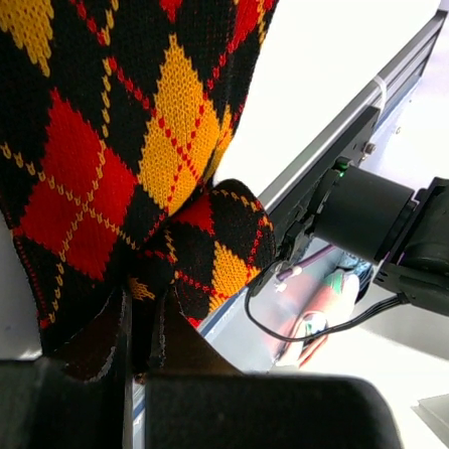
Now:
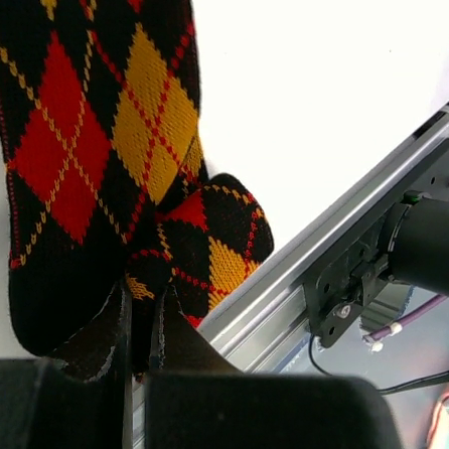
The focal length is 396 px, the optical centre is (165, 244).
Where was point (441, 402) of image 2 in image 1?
[302, 318]
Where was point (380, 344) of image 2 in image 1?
[284, 285]
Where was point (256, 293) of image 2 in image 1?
hidden
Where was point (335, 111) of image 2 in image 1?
[312, 79]
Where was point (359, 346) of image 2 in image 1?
[271, 288]
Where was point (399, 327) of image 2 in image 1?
[299, 270]
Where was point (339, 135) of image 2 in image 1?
[307, 103]
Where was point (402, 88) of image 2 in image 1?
[358, 57]
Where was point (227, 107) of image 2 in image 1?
hidden
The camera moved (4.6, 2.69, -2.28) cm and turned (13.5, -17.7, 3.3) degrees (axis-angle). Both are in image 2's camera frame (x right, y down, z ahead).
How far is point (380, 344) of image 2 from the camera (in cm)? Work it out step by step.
In image 1: (284, 285)
Lens distortion: small
Without the rotation = (284, 285) rotated by (-13.5, 17.7, -3.3) degrees = (455, 387)
Shift in x = 455 − 380 = 75 px
Pixels from centre = 455 − 165 = 290 px
Depth = (focal length × move right − pixels from centre × move ahead) / shift = (396 × 4.6 − 290 × (-2.28)) / 75 = (1821.6 − (-661.2)) / 75 = 2482.8 / 75 = 33.1 cm
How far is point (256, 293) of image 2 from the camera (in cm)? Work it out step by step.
In image 1: hidden, so can't triangulate
Depth ≈ 22.3 cm
